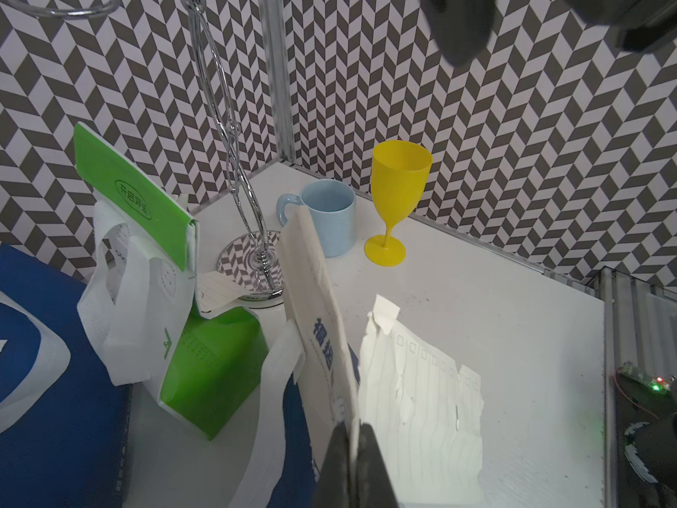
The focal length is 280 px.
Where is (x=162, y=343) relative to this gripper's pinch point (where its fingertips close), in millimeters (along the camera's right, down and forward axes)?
(-123, 3, 102)

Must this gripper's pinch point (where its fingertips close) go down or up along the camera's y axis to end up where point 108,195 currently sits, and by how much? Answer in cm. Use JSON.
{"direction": "up", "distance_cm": 9.1}

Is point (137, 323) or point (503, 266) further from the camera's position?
point (503, 266)

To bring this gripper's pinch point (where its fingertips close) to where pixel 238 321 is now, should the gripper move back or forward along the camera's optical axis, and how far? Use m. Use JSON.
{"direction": "forward", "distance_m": 0.172}

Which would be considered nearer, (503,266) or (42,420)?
(42,420)

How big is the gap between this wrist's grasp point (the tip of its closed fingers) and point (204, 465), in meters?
0.28

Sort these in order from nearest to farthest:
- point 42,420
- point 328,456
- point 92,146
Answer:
1. point 328,456
2. point 92,146
3. point 42,420

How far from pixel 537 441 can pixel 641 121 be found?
41.2cm

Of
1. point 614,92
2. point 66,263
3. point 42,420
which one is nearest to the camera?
point 42,420

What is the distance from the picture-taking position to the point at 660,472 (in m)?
0.27

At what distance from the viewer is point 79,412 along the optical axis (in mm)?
240

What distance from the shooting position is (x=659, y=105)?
0.37 m

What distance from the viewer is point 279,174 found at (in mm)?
656

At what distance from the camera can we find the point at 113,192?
18.2 centimetres

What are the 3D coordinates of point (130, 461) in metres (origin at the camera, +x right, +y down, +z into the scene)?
(-0.219, 0.204, 0.285)

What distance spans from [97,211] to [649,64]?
0.59 meters

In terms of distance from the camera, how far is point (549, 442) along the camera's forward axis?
31.5 cm

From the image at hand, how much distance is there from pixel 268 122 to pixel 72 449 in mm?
618

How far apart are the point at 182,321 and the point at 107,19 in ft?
1.37

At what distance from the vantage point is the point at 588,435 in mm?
322

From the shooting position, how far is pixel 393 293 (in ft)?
1.49

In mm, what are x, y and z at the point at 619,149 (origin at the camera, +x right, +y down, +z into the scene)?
(399, -140, 411)

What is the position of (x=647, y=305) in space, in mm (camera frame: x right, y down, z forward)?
(494, 75, 447)

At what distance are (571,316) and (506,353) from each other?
143mm

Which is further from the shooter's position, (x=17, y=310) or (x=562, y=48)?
(x=562, y=48)

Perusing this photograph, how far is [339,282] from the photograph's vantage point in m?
0.46

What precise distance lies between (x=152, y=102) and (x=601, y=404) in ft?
2.42
